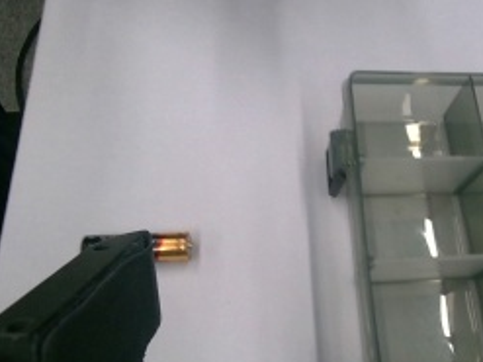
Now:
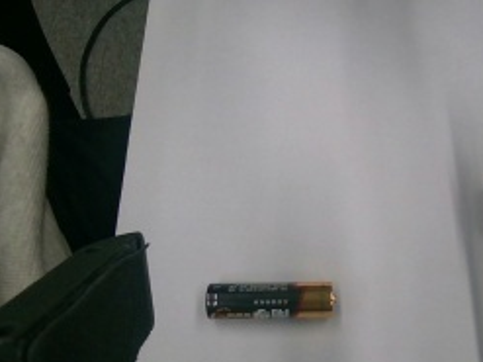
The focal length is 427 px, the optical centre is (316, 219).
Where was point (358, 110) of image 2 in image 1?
[225, 96]
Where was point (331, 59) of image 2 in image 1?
[204, 54]
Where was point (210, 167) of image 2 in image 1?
[94, 143]
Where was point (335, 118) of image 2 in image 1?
[204, 102]
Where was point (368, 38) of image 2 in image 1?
[237, 36]
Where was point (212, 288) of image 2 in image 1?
[87, 239]
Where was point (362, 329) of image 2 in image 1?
[217, 270]
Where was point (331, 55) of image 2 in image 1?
[204, 51]
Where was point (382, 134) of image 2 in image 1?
[243, 115]
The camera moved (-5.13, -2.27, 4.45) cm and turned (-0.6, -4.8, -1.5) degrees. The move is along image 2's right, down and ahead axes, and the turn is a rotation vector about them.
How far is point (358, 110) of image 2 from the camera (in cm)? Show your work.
In image 1: (225, 96)
Lens distortion: small
Corrected for the turn = (225, 96) rotated by (0.6, 4.8, 1.5) degrees = (265, 91)
Shift in x = 265 - 358 = -93 px
Pixels from centre = 265 - 316 = -51 px
Depth = (focal length * move right - pixels from centre * move ahead) / shift = (427 * (-5.13) - (-51) * 4.45) / (-93) = (-2190.51 - (-226.95)) / (-93) = -1963.56 / (-93) = 21.1 cm
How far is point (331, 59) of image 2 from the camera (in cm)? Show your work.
In image 1: (204, 54)
Lens distortion: small
Corrected for the turn = (204, 54) rotated by (0.6, 4.8, 1.5) degrees = (245, 49)
Shift in x = 245 - 331 = -86 px
Pixels from centre = 245 - 316 = -71 px
Depth = (focal length * move right - pixels from centre * move ahead) / shift = (427 * (-5.13) - (-71) * 4.45) / (-86) = (-2190.51 - (-315.95)) / (-86) = -1874.56 / (-86) = 21.8 cm
